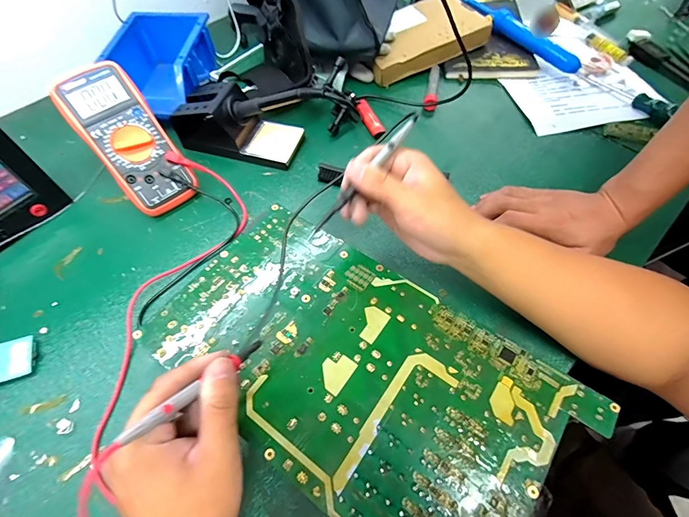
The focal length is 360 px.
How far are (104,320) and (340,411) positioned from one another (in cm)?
26.9

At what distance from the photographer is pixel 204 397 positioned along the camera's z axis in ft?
0.751

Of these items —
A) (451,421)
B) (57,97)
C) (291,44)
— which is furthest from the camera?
(291,44)

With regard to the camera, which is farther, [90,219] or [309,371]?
[90,219]

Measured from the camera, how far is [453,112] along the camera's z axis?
541mm

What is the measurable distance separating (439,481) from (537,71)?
595mm

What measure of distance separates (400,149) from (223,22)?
0.572 metres

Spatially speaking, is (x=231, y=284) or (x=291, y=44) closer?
(x=231, y=284)

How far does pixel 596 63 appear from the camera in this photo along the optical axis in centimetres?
57.7

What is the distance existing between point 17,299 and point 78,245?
0.081m

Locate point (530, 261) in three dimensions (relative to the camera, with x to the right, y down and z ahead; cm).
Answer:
(15.9, 0.2, 30.9)

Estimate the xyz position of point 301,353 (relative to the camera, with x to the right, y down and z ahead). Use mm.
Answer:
(-38, 84, 320)

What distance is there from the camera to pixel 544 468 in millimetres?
272

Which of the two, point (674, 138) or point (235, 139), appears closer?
point (674, 138)

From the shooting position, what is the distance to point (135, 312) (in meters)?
0.379

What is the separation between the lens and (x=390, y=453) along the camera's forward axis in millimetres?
278

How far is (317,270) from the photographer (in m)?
0.365

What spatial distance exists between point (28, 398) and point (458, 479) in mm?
389

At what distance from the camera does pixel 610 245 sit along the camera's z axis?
379 millimetres

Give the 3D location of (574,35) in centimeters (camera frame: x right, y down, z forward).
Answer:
(40.2, -39.1, 63.5)

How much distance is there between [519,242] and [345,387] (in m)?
0.194

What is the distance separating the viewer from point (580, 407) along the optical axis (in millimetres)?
291

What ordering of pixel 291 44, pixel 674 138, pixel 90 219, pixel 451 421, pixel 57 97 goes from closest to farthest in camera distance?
pixel 451 421
pixel 674 138
pixel 57 97
pixel 90 219
pixel 291 44
